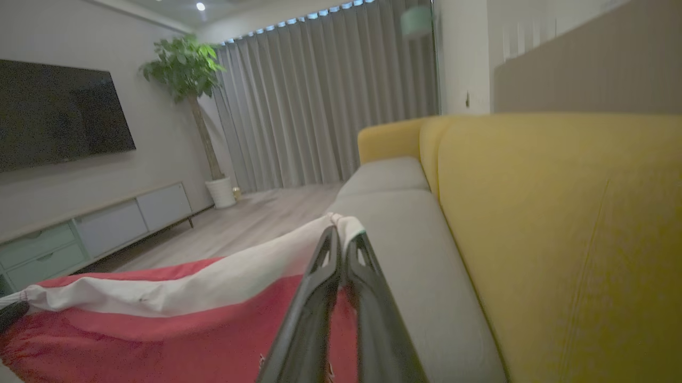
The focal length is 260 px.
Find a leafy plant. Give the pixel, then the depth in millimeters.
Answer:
(186, 69), 2842 millimeters

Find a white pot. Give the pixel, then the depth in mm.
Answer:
(221, 192), 3348 mm

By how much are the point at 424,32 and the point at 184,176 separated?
3.131 metres

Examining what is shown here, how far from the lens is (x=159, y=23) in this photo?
2913 millimetres

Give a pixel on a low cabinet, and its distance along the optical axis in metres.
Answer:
(96, 228), 1.868 metres

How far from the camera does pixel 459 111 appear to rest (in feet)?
7.060

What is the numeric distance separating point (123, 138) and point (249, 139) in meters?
1.688

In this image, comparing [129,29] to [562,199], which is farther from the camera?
[129,29]

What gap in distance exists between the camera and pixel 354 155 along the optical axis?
3.654 m

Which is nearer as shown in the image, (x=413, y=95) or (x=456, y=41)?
(x=456, y=41)

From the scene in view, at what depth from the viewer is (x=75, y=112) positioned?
6.630 ft

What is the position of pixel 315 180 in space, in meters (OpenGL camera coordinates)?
(-0.380, 0.487, -3.884)

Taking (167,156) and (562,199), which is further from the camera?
(167,156)

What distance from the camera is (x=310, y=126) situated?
3.644 metres

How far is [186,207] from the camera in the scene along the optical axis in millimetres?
2665

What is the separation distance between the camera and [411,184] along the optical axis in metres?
1.505

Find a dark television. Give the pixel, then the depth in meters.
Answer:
(58,123), 1.904 meters

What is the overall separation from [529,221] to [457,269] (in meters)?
0.334

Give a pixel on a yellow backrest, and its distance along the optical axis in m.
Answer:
(559,239), 0.308 m

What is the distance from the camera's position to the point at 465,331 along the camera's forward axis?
48.1 cm

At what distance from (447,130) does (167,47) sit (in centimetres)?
321.2

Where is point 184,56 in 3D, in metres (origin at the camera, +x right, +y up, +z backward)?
(-1.692, 1.691, -2.768)
